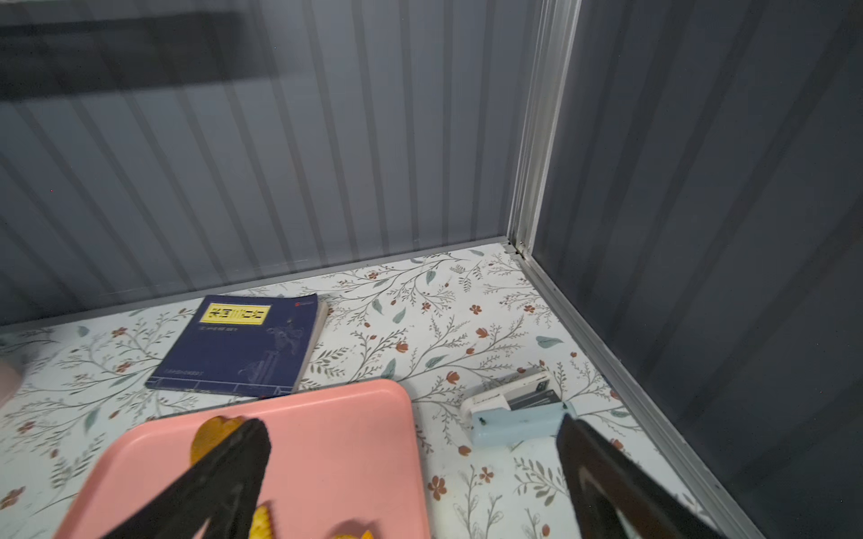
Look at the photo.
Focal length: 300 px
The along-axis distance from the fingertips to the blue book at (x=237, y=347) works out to 23.5 centimeters.
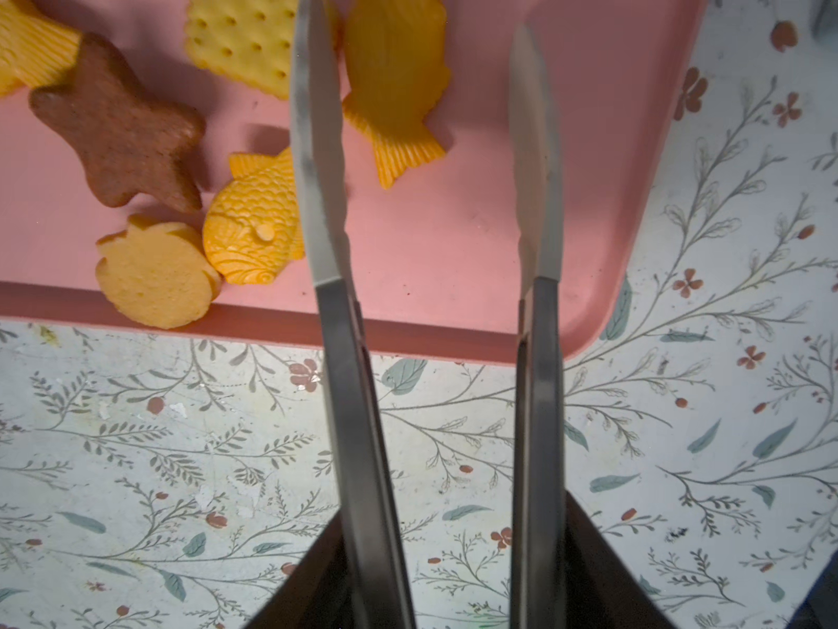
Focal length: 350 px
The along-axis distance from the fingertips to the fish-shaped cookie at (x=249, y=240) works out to 6.7 centimeters.
